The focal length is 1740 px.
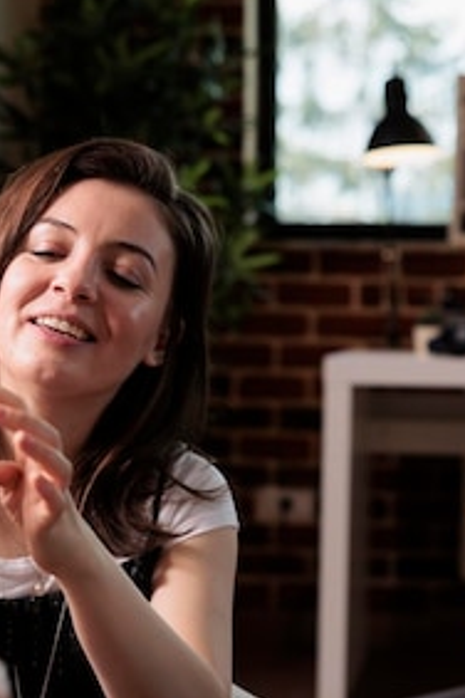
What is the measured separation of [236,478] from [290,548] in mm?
272

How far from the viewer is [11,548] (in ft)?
5.77

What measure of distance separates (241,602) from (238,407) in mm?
608

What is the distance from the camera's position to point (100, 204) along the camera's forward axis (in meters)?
1.79

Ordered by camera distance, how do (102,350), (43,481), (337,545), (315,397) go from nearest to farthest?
(43,481)
(102,350)
(337,545)
(315,397)

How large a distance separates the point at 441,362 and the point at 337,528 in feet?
1.41

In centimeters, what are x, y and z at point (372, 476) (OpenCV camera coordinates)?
(43, 39, 530)

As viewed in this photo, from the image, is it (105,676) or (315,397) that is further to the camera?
(315,397)

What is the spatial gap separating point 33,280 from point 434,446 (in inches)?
107

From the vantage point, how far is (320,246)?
526cm

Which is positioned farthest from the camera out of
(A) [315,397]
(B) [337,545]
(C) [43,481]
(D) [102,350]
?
(A) [315,397]

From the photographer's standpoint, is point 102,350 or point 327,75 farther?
point 327,75

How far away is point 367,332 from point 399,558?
2.27ft

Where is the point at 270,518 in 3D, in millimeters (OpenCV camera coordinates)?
(116, 515, 5286)

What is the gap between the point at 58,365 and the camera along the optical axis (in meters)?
1.71

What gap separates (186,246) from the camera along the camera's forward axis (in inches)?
73.6

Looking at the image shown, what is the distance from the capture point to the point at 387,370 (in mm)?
3812

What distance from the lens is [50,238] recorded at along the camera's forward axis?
178 centimetres

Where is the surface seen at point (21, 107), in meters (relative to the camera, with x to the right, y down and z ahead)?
(-0.61, -0.70, 5.15)

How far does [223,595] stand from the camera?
1707 millimetres

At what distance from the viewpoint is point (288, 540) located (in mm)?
5280

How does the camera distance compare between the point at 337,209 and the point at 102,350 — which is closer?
the point at 102,350

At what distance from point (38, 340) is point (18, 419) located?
332 millimetres
